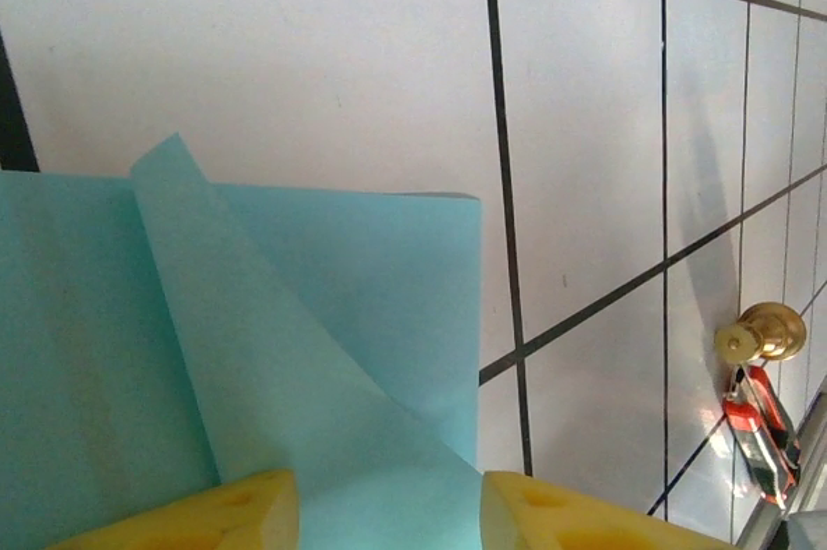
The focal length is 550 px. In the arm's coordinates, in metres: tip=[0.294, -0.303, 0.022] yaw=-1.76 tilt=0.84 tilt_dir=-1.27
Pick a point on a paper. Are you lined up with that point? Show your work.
Paper: pixel (324, 321)
Spot straight below the gripper: (349, 480)
Error right in the picture: about -0.002 m
Error up in the picture: about 0.029 m
Picture right, in the arm's axes = (cos(yaw), sin(yaw)) = (cos(-1.76), sin(-1.76)) = (-0.188, -0.982)
Picture up, in the arm's axes = (-sin(yaw), cos(yaw)) = (0.982, -0.188)
Move = error right * picture right + error up * picture up = -0.002 * (-0.188, -0.982) + 0.029 * (0.982, -0.188) = (0.029, -0.003) m
Goal = tip + move = (0.294, -0.303) + (0.029, -0.003) = (0.323, -0.306) m
Distance to move = sqrt(0.029^2 + (-0.003)^2) = 0.029 m
Lined up (within 0.02 m)? 0.029 >= 0.02, so no
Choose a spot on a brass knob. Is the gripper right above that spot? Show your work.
Brass knob: pixel (757, 332)
Spot straight below the gripper: (349, 480)
Error right in the picture: about 0.237 m
Error up in the picture: about 0.002 m
Picture right, in the arm's axes = (cos(yaw), sin(yaw)) = (cos(-1.76), sin(-1.76)) = (-0.188, -0.982)
Picture up, in the arm's axes = (-sin(yaw), cos(yaw)) = (0.982, -0.188)
Move = error right * picture right + error up * picture up = 0.237 * (-0.188, -0.982) + 0.002 * (0.982, -0.188) = (-0.043, -0.233) m
Goal = tip + move = (0.294, -0.303) + (-0.043, -0.233) = (0.251, -0.536) m
Distance to move = sqrt((-0.043)^2 + (-0.233)^2) = 0.237 m
Lined up (within 0.02 m)? 0.237 >= 0.02, so no
